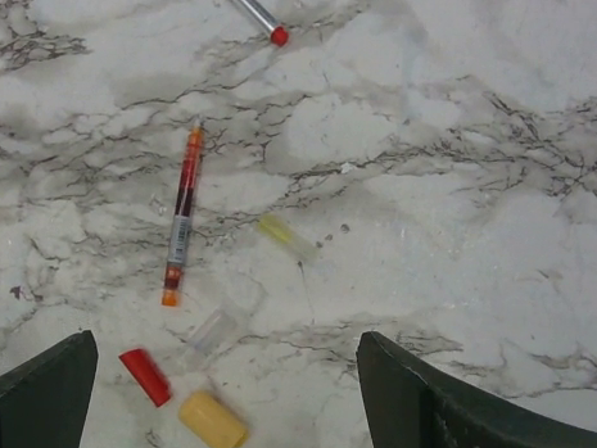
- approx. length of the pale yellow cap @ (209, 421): 1.7 inches
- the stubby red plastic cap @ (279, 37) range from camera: 12.2 inches
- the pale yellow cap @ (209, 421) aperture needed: 0.9 inches
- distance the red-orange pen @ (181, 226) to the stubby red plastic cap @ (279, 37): 5.2 inches
